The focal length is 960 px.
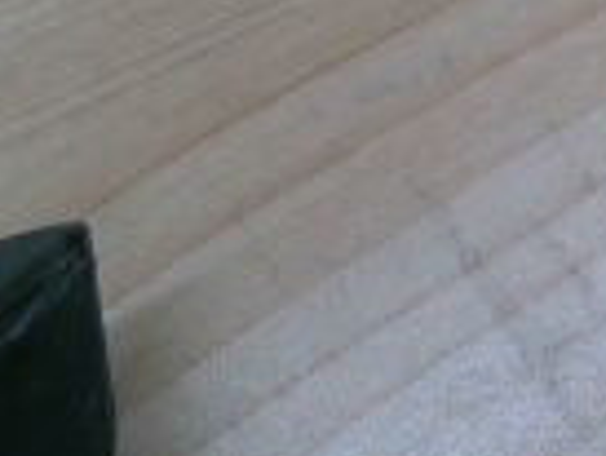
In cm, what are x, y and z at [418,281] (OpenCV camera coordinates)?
(1.3, 0.6, 10.4)

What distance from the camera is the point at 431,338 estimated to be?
101 mm

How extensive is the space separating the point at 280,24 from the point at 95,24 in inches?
0.93

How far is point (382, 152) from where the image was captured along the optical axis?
0.367 ft

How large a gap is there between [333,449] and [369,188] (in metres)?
0.030

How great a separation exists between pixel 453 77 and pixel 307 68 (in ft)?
0.059

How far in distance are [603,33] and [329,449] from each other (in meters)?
0.059

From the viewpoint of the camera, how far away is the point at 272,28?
12.2cm

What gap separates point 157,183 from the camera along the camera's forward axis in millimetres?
115

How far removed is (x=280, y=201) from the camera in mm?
111

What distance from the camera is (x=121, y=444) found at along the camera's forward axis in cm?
10.2

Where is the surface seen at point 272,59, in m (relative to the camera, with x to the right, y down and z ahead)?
(-0.003, -0.021, 0.120)

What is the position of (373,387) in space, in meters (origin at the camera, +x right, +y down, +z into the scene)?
(0.008, 0.016, 0.100)

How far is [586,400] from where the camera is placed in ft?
0.314

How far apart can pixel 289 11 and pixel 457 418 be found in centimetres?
5.6

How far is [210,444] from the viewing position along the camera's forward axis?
3.98 inches

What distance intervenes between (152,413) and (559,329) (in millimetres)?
43

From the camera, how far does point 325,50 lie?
119mm
